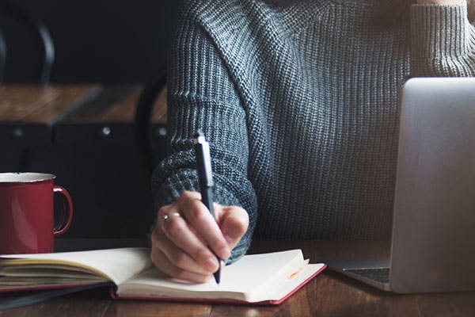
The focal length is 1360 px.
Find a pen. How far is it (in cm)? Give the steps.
Position in the image: (206, 180)
Endpoints: (198, 131), (218, 283)
Span in pixels = sqrt((218 - 198)^2 + (283 - 131)^2) = 153 px
Real span: about 13.9 cm
Distance = focal length * real span / span in pixels = 1360 * 13.9 / 153 = 123.6 cm
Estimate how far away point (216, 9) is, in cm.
159.0
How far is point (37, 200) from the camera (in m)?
1.324
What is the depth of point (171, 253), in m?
1.250
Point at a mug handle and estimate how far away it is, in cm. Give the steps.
Position in the image: (64, 211)
Endpoints: (62, 234), (63, 188)
Span in pixels = sqrt((63 - 62)^2 + (234 - 188)^2) = 46 px
Real span: about 4.8 cm
Distance = focal length * real span / span in pixels = 1360 * 4.8 / 46 = 141.9 cm
